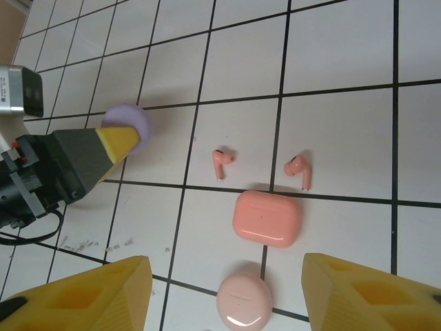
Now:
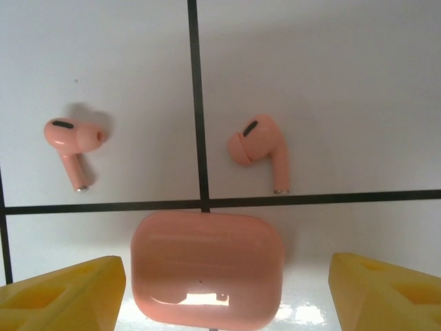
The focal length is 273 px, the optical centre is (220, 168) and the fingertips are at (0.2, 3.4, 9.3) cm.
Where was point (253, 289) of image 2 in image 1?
[285, 228]
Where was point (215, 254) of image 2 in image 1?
[270, 210]
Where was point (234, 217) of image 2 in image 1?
[281, 196]
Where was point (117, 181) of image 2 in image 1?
[235, 178]
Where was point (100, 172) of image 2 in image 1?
[228, 174]
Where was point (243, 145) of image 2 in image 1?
[289, 168]
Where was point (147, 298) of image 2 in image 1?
[238, 227]
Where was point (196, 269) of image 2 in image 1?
[260, 216]
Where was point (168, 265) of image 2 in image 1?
[249, 213]
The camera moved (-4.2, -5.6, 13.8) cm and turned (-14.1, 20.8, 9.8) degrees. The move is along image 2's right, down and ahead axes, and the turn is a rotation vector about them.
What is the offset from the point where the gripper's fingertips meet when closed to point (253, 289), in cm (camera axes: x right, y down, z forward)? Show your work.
In image 1: (285, 228)
Lens distortion: small
With the camera's turn undone = (285, 228) rotated by (14.1, -20.8, -9.8) degrees = (187, 156)
Parallax in y = 156 - 289 = -133 px
Pixels from centre = 156 - 168 = -12 px
Depth = (focal length × move down - pixels from centre × move ahead) / parallax = (273 × (-5.6) - (-12) × 13.8) / (-133) = (-1528.8 - (-165.6)) / (-133) = -1363.2 / (-133) = 10.2 cm
Right of the camera = (x - centre x) × depth / focal length = (253 - 220) × 10.2 / 273 = 1.2 cm
Down from the camera = (y - centre y) × depth / focal length = (289 - 168) × 10.2 / 273 = 4.5 cm
From the fingertips = (right, down, depth) - fingertips = (1.2, 4.5, 10.2) - (0.2, 3.4, 9.3) = (1.0, 1.1, 0.9) cm
Would closing now pinch that exact spot? maybe
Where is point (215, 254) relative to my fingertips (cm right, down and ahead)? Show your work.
In image 1: (270, 210)
Lens distortion: small
With the camera's turn undone = (270, 210) rotated by (14.1, -20.8, -9.8) degrees = (170, 141)
Parallax in y = 141 - 254 = -113 px
Pixels from centre = 141 - 168 = -27 px
Depth = (focal length × move down - pixels from centre × move ahead) / parallax = (273 × (-5.6) - (-27) × 13.8) / (-113) = (-1528.8 - (-372.6)) / (-113) = -1156.2 / (-113) = 10.2 cm
Right of the camera = (x - centre x) × depth / focal length = (215 - 220) × 10.2 / 273 = -0.2 cm
Down from the camera = (y - centre y) × depth / focal length = (254 - 168) × 10.2 / 273 = 3.2 cm
From the fingertips = (right, down, depth) - fingertips = (-0.2, 3.2, 10.2) - (0.2, 3.4, 9.3) = (-0.4, -0.2, 0.9) cm
Would closing now pinch that exact spot? maybe
